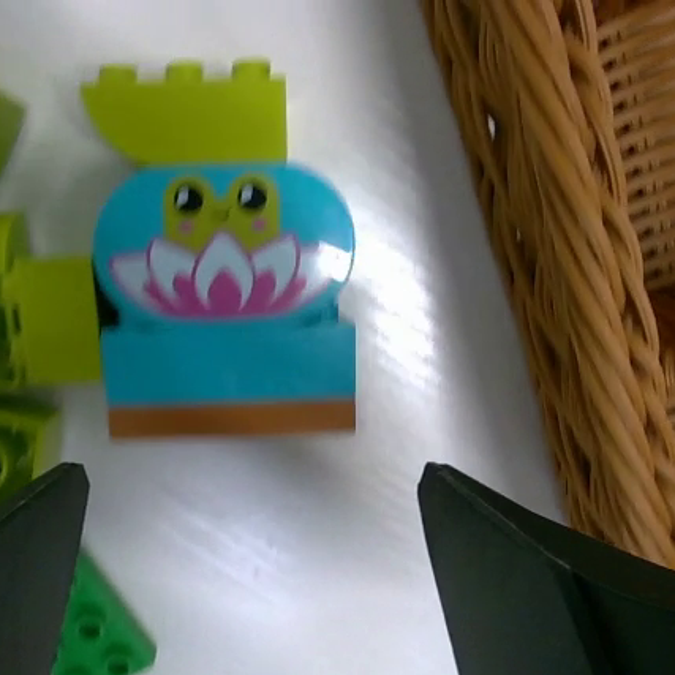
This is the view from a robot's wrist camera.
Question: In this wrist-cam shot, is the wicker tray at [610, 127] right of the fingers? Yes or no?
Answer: yes

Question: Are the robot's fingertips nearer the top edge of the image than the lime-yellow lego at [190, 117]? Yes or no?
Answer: No.

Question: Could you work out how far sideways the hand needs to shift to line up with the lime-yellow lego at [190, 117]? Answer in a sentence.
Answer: Centering the tool tip on the lime-yellow lego at [190, 117] calls for a sideways translation of 1.3 cm left.

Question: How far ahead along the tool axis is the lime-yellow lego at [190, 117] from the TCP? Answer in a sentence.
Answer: Only counting the approach direction, the lime-yellow lego at [190, 117] is forward of the fingertip plane by 6.0 cm.

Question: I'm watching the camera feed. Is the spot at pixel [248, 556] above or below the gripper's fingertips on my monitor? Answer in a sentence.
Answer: The spot at pixel [248, 556] appears below the gripper's fingertips in the shot.

